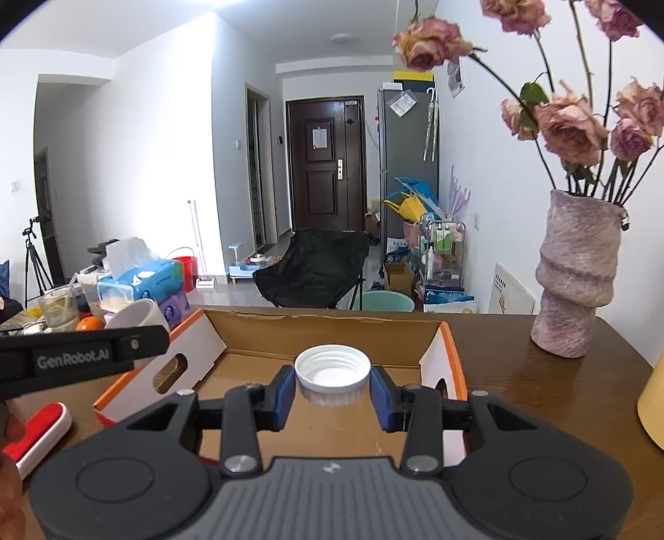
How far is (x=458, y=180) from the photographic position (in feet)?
6.493

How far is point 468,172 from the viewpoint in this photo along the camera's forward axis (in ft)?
5.693

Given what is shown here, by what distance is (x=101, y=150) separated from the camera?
2400mm

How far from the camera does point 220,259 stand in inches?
109.40

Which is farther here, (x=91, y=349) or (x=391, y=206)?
(x=391, y=206)

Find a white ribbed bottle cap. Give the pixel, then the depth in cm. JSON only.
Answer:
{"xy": [332, 374], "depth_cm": 14.3}

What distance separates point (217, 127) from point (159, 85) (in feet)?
2.728

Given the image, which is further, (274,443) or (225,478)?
(274,443)

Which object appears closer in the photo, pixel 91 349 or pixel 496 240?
pixel 91 349

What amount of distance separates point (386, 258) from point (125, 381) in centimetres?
267.8

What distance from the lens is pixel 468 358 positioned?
0.408 meters

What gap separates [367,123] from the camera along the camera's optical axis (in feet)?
13.171

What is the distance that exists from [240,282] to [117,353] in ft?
9.548

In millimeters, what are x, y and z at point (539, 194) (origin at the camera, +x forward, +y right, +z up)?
(888, 744, 382)

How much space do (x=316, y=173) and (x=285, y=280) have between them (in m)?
3.317

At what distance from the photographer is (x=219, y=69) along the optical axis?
2.175 meters

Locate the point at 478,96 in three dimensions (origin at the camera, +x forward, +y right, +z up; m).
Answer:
(1.323, 0.821, 1.148)

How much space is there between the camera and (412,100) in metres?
2.382
